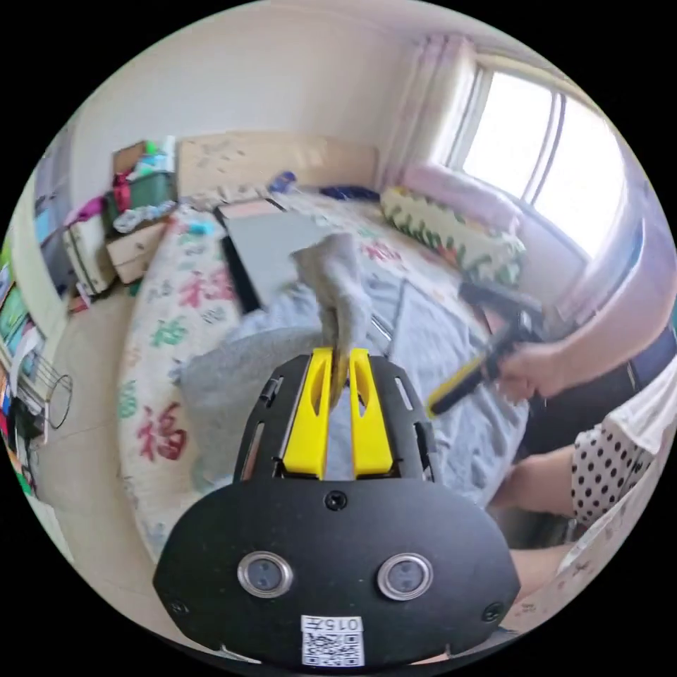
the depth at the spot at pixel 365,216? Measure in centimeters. 157.2 cm
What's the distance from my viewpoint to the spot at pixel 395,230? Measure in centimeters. 148.0 cm
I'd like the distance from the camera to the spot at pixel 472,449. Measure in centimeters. 41.2 cm
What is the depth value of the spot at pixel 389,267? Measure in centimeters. 95.2 cm
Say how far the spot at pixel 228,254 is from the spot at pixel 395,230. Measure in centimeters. 132.5 cm
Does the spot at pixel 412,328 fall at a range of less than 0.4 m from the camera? no
